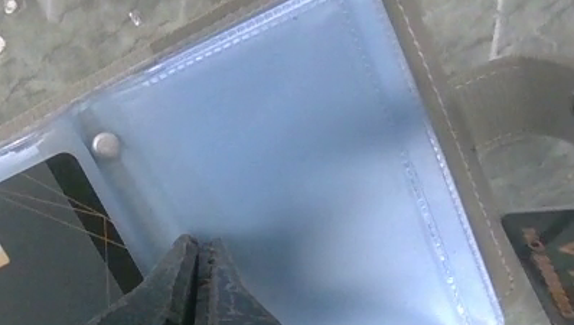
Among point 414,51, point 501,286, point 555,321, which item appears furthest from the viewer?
point 501,286

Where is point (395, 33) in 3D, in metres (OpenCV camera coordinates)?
(0.025, -0.030, 0.149)

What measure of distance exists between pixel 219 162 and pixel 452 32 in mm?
65

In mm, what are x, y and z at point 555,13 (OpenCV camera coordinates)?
(67, -37, 163)

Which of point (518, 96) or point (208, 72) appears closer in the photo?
point (208, 72)

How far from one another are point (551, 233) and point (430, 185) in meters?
0.04

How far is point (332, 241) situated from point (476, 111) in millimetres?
50

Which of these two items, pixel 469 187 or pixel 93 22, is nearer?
pixel 93 22

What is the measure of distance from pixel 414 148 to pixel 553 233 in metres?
0.04

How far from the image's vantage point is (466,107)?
16.2cm

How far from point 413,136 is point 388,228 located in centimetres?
2.3

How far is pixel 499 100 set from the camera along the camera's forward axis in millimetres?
164

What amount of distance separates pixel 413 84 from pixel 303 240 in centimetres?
4.5

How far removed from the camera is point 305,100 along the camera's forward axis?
0.14 metres

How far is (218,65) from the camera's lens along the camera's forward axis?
5.45 inches

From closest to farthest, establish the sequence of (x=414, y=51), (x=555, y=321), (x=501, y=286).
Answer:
(x=555, y=321) < (x=414, y=51) < (x=501, y=286)

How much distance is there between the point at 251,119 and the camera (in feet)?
0.47

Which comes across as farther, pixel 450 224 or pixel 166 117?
pixel 450 224

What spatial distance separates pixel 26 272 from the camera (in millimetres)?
130

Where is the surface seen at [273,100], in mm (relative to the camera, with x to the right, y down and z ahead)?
(-3, -14, 142)

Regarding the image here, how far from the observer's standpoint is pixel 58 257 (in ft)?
0.43

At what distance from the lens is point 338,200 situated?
0.495 feet

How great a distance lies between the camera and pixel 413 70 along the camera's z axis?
0.15 metres
